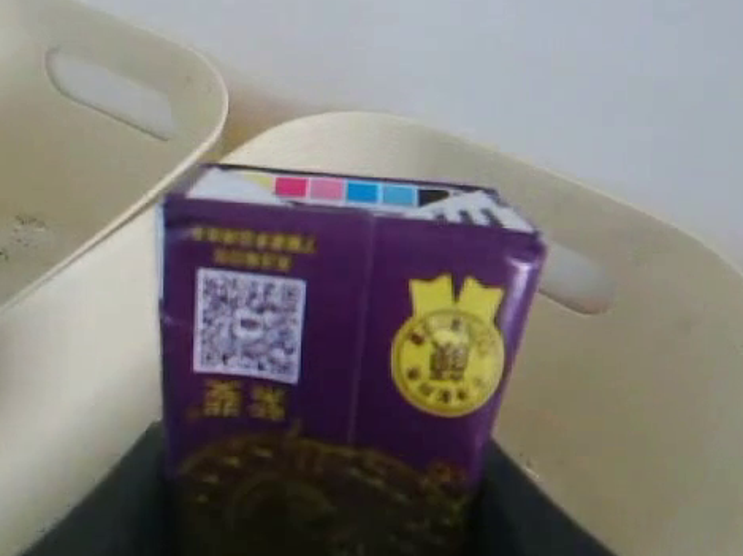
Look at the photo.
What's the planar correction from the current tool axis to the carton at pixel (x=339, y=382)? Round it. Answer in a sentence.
0 centimetres right and 3 centimetres up should do it.
